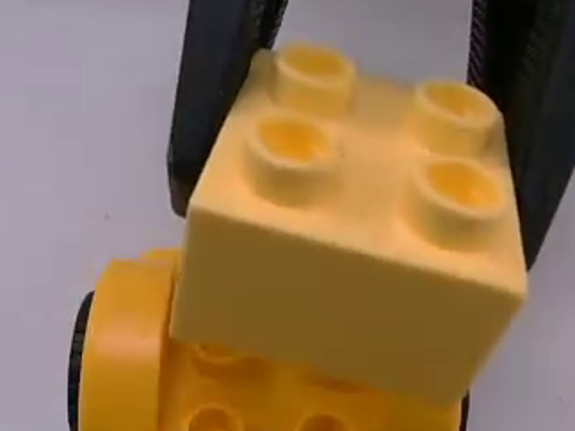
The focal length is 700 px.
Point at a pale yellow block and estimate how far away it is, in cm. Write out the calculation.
Pixel: (351, 244)
Edges: (198, 180), (523, 259)
Apparent size = sqrt((523 - 198)^2 + (259 - 180)^2) = 334 px
True size: about 3.3 cm
Depth = focal length * true size / apparent size = 700 * 3.3 / 334 = 6.9 cm
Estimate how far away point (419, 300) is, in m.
0.069
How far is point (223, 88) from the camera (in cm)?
7.9
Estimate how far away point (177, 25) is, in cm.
22.7
